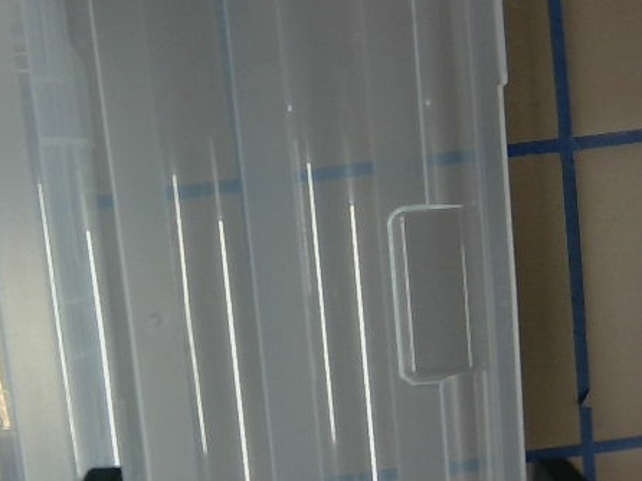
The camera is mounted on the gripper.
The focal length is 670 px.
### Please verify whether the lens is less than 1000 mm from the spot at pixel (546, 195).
yes

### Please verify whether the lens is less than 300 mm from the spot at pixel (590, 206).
no

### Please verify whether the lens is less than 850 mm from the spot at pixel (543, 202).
yes

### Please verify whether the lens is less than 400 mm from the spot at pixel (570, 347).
no

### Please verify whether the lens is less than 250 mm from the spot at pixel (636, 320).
no

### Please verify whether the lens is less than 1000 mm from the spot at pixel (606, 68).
yes

